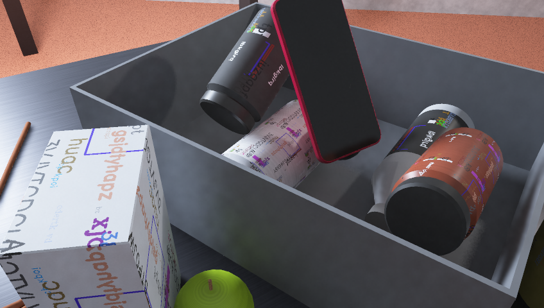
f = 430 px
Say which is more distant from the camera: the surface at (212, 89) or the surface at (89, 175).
the surface at (212, 89)

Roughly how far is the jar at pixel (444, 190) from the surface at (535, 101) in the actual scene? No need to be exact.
256 mm

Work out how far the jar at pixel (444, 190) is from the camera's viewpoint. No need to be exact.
277 mm

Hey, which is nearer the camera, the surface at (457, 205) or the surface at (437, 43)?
the surface at (457, 205)

